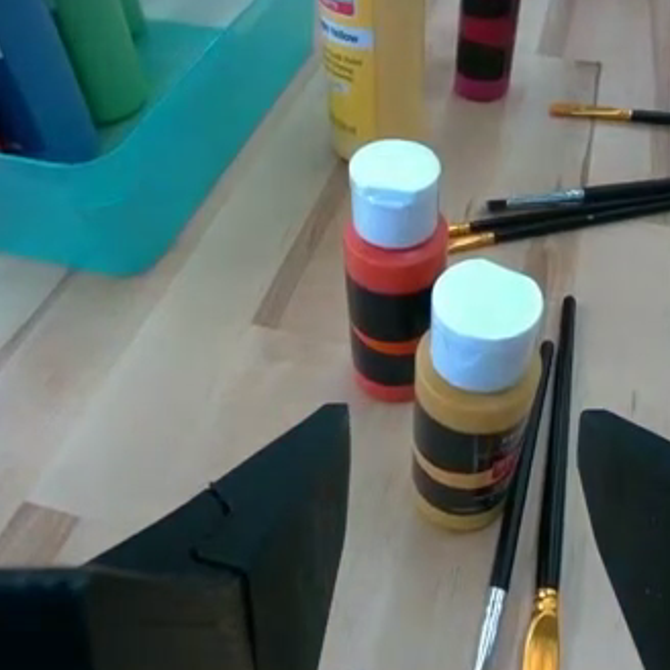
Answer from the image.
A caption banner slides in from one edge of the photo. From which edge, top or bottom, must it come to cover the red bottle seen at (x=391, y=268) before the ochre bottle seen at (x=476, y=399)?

top

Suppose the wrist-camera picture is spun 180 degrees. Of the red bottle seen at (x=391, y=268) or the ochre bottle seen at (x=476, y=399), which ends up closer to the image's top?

the ochre bottle

